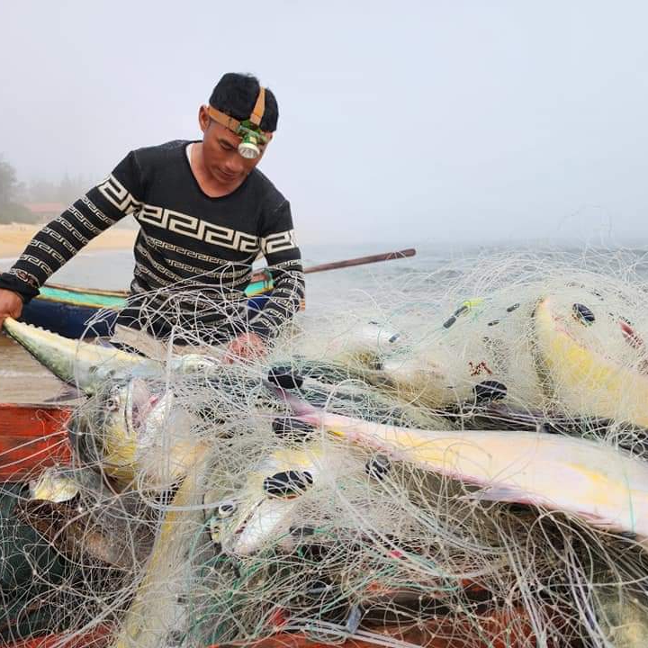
The spot at pixel (x=279, y=539) lies at roughly 1.06 meters from the camera.
Subtracting the depth of the spot at pixel (x=271, y=515) from that of the fish located at (x=94, y=359) gives 0.31 meters.
Given the spot at pixel (x=242, y=98) and the spot at pixel (x=275, y=394), the farther one from the lens is the spot at pixel (x=242, y=98).
